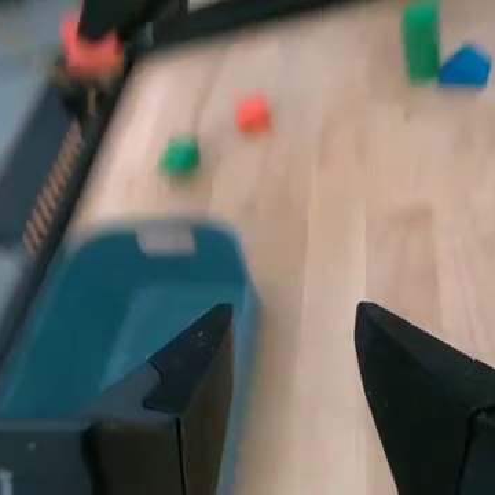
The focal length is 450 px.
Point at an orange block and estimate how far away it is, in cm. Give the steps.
Position in the image: (253, 117)
Endpoints: (253, 96), (253, 131)
Size in the image = 131 - 96 = 35 px
Actual size ≈ 3.7 cm
Distance = focal length * actual size / size in the image = 450 * 3.7 / 35 = 47.6 cm
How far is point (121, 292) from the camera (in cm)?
35.6
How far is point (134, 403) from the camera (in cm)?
6.1
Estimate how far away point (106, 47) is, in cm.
28.6
